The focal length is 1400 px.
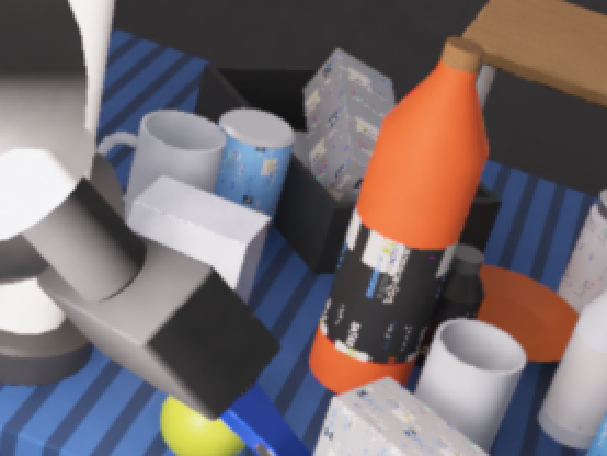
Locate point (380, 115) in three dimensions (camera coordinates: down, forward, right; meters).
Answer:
(-0.117, 1.465, 0.080)

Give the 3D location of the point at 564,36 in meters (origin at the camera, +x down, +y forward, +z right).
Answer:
(-0.352, 2.598, 0.479)

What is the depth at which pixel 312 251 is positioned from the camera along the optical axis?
1.346 m

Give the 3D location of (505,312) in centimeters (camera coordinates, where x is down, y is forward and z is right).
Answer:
(8.3, 136.5, 19.7)

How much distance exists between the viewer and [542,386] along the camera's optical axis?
4.172ft

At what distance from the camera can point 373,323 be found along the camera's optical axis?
1143mm

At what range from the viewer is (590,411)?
1181mm

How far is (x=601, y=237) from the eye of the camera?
53.04 inches

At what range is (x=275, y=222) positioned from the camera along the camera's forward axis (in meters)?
1.405

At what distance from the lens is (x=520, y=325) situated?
1.350 m

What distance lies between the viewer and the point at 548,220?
1.578 meters

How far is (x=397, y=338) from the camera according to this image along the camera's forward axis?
1152 mm
